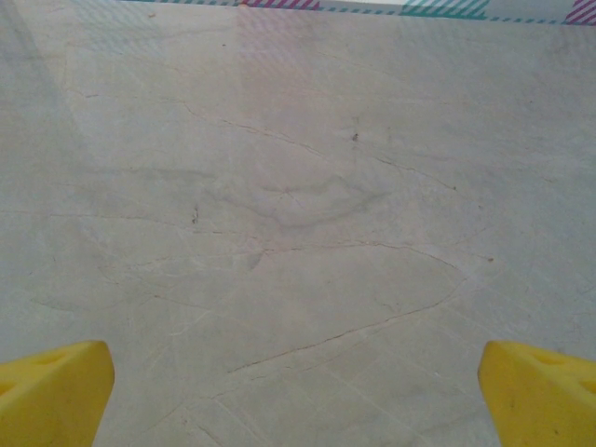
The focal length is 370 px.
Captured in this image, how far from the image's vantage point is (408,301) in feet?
0.548

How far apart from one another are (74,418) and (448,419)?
12.6 cm

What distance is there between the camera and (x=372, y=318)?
0.529 ft

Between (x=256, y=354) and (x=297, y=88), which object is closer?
(x=256, y=354)

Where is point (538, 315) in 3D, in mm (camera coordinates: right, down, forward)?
(113, 41, 165)

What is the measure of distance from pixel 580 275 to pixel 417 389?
0.108 meters

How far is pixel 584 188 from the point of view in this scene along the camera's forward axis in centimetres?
21.8

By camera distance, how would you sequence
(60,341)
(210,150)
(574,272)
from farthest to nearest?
(210,150), (574,272), (60,341)

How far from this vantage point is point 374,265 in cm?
17.8

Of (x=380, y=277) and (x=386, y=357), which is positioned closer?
(x=386, y=357)

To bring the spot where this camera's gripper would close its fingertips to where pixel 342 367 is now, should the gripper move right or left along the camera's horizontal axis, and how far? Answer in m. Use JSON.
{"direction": "right", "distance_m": 0.019}

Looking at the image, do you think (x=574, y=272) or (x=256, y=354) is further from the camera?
(x=574, y=272)

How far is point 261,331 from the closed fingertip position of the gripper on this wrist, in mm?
65

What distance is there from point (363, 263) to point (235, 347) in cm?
7.2

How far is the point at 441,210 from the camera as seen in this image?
0.662ft

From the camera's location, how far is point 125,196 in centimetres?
19.9

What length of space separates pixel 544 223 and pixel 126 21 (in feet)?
1.203

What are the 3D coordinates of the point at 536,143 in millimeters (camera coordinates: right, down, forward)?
(164, -54, 243)

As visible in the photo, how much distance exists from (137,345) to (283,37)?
0.280m

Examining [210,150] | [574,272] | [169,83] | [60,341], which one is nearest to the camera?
[60,341]

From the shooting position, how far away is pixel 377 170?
0.721ft

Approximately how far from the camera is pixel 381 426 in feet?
0.442

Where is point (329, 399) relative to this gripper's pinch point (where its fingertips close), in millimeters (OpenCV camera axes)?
(13, 32, 47)

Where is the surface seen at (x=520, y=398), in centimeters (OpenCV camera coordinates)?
(4.9, 3.8, 7.8)

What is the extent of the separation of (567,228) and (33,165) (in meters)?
0.304

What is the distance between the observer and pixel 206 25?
330 millimetres

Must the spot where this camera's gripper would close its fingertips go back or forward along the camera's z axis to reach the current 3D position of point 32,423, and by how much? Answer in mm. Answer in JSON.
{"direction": "back", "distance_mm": 26}
